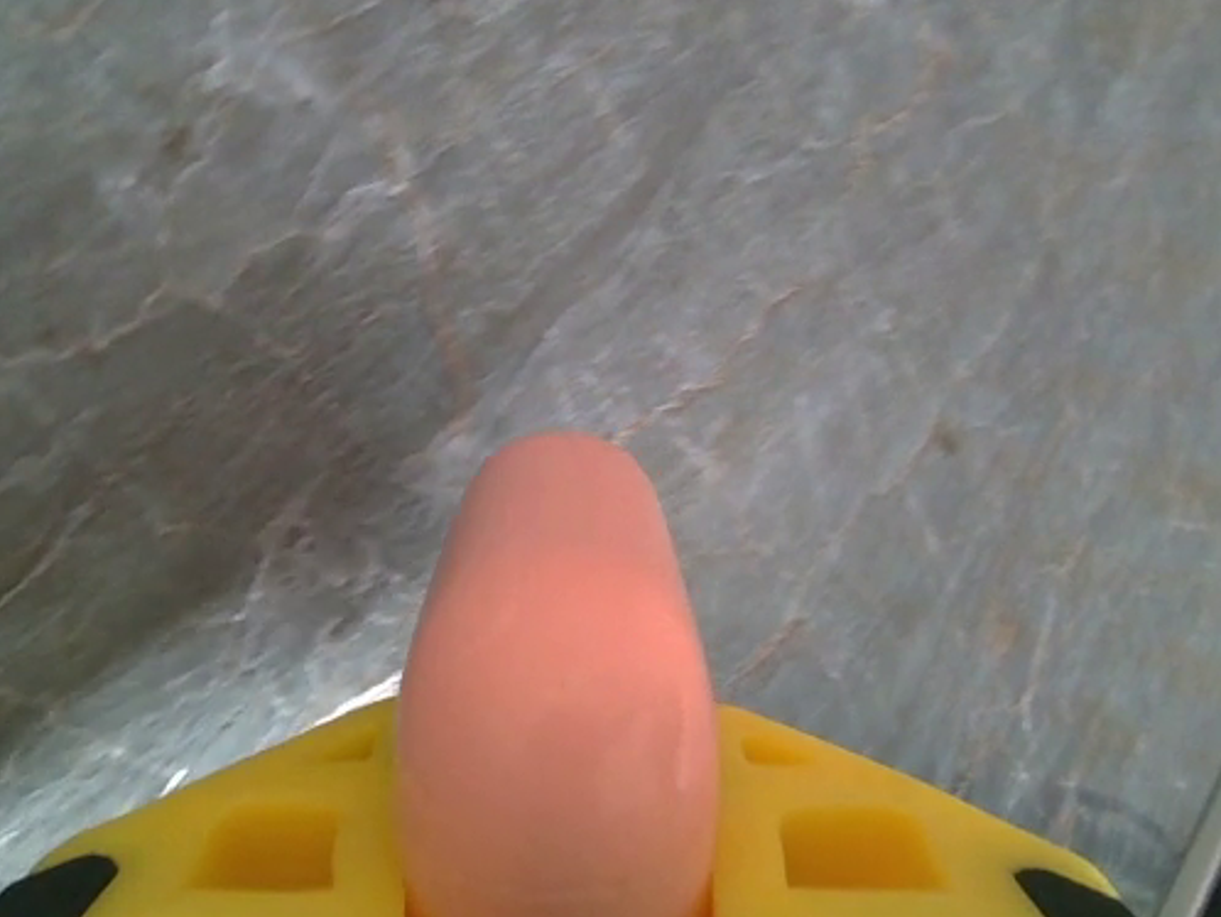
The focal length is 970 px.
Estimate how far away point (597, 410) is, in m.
0.15
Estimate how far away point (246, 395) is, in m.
0.11
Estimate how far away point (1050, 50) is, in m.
0.25
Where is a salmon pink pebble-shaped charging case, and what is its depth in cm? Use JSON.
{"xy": [555, 726], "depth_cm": 5.9}
